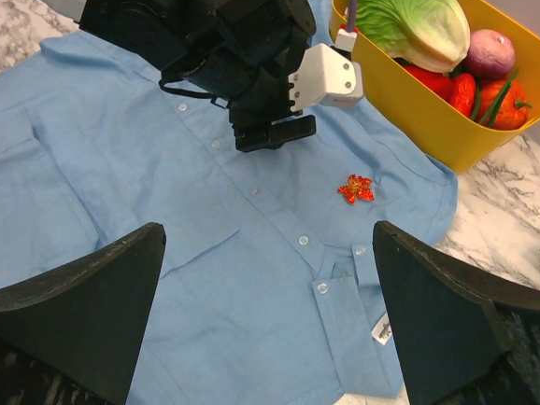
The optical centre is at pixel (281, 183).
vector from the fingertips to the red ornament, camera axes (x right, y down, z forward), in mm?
(104, -13, 325)
